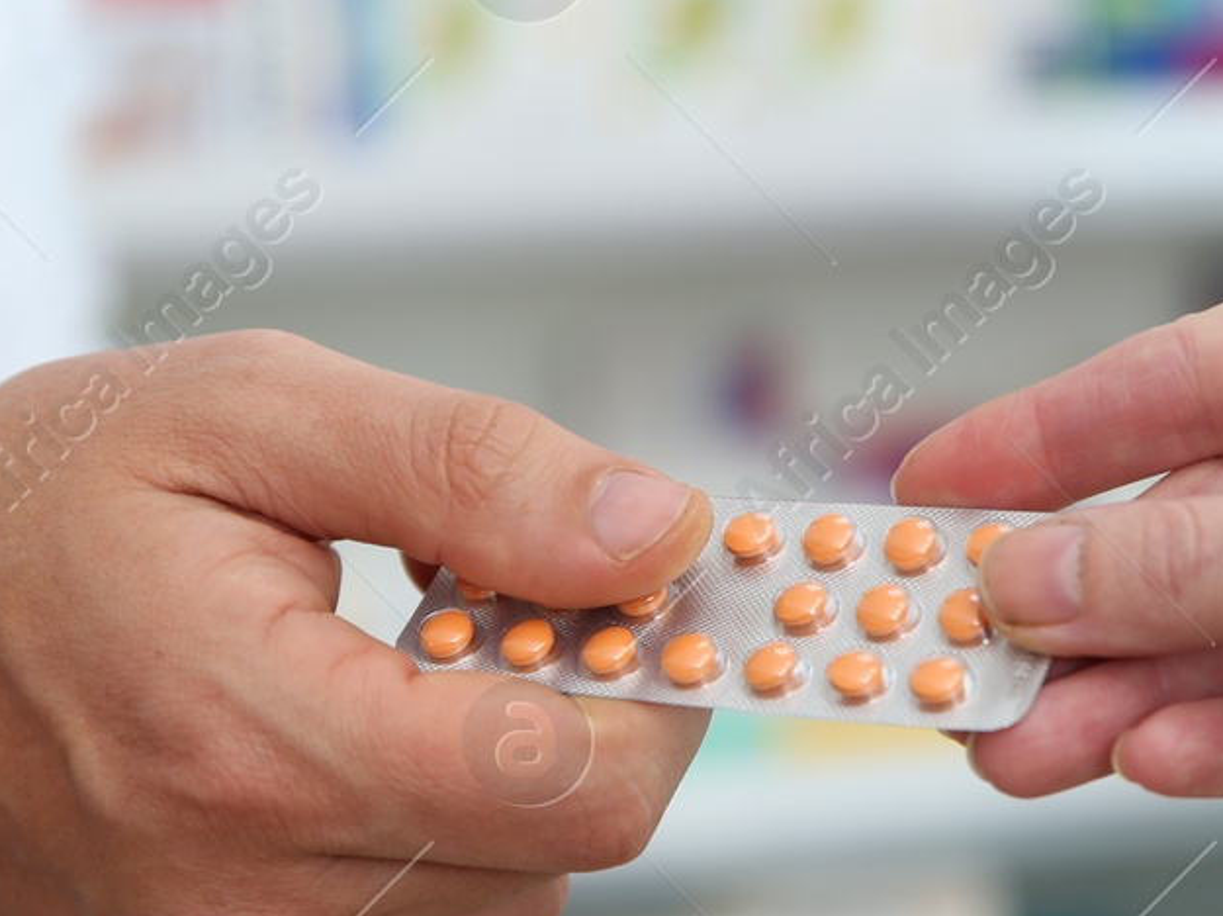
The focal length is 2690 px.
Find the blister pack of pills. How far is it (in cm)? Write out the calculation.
Position in the image: (777, 627)
Endpoints: (402, 639), (1045, 658)
Apparent size = sqrt((1045 - 402)**2 + (658 - 639)**2) = 643 px
Real size ~ 9.5 cm
Distance = focal length * real size / apparent size = 2690 * 9.5 / 643 = 39.7 cm
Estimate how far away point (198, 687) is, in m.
0.349
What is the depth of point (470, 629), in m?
0.384
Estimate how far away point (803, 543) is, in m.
0.405
